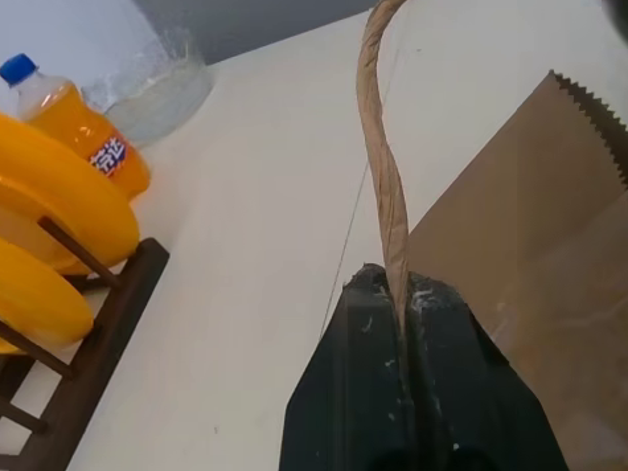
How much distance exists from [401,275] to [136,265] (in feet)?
1.165

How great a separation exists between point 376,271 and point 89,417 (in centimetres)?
32.0

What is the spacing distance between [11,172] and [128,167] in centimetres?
19.2

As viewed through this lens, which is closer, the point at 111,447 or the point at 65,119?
the point at 111,447

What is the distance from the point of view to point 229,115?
0.558 m

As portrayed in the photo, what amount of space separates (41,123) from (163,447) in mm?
308

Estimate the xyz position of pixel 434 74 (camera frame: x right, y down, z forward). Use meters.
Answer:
(0.099, -0.132, 0.425)

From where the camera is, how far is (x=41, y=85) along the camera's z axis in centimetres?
46.0

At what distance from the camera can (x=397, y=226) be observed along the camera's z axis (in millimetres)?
93

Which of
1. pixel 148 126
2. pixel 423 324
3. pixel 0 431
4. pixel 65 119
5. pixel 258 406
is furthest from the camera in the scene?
pixel 148 126

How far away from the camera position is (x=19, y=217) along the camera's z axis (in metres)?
0.351

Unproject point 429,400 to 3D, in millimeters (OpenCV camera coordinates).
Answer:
(14, 20, 63)

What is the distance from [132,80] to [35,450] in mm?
478

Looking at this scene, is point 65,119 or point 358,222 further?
point 65,119

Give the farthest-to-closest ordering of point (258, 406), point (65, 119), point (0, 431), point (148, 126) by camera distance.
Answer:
point (148, 126)
point (65, 119)
point (0, 431)
point (258, 406)

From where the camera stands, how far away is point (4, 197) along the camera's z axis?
33.5 centimetres

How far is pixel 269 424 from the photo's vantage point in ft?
0.905

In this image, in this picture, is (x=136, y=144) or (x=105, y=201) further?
(x=136, y=144)

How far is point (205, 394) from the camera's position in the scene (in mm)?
312

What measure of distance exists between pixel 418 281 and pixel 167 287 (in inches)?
13.65

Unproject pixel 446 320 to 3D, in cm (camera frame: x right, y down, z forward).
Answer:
(1.9, 1.2, 7.2)

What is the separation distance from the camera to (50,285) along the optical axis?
1.002 ft

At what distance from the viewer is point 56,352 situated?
1.250ft
